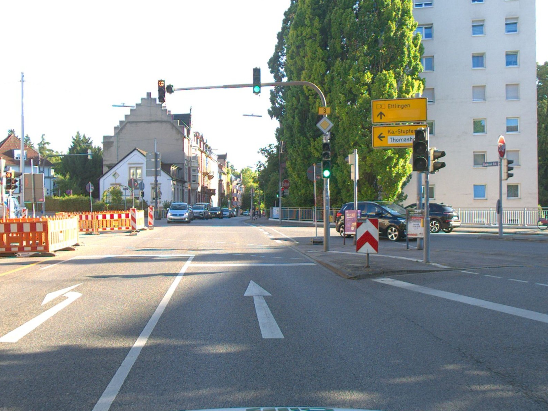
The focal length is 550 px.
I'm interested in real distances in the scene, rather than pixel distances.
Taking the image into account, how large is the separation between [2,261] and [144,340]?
1178 cm

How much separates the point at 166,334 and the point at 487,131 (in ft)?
156

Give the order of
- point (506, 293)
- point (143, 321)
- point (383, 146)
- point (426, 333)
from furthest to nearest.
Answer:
point (383, 146) → point (506, 293) → point (143, 321) → point (426, 333)

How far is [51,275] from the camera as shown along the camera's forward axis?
12.4m

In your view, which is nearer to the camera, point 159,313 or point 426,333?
point 426,333

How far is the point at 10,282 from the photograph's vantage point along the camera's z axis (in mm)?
11466

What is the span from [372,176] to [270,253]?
96.3ft

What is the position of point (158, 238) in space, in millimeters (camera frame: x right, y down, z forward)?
(-5235, 1432, 24935)

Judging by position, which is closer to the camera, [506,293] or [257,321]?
[257,321]

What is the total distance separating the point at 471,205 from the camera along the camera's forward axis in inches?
1942

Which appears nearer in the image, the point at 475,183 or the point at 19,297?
the point at 19,297

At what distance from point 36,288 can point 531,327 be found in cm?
859

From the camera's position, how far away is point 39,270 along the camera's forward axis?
1333cm

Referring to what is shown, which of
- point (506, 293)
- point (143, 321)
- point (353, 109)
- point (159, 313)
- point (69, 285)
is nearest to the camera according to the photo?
point (143, 321)

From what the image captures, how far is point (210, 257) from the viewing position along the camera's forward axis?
1658 cm

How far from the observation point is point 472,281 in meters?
11.6

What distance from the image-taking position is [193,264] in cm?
1438

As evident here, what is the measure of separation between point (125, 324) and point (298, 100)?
1637 inches

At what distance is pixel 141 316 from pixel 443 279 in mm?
6731

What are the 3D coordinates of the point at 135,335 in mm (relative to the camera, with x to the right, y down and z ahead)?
(-1671, 1498, 6658)

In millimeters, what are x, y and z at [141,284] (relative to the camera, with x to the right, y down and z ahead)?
(-2609, 1494, 10879)

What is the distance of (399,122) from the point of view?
1800 cm

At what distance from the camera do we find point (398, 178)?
141 ft
